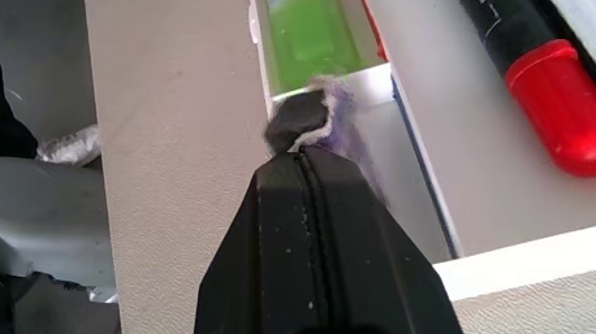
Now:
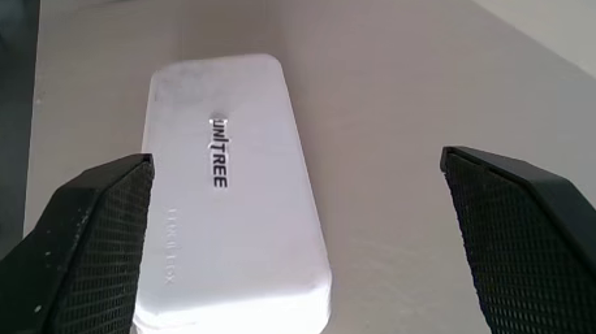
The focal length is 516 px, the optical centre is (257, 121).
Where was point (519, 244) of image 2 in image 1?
on the gripper
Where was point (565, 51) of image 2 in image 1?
out of view
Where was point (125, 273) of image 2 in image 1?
on the gripper
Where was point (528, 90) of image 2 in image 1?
out of view
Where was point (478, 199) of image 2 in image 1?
on the gripper
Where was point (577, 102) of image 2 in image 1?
out of view
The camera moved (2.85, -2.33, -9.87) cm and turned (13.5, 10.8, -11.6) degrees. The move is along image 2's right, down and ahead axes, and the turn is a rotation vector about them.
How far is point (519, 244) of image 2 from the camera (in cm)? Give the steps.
Same point in image 1: it moves with the camera, so can't triangulate
Depth by eye ≈ 7.5 cm
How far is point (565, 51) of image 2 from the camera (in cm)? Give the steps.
Same point in image 1: out of view, so can't triangulate
Depth by eye ≈ 39.5 cm
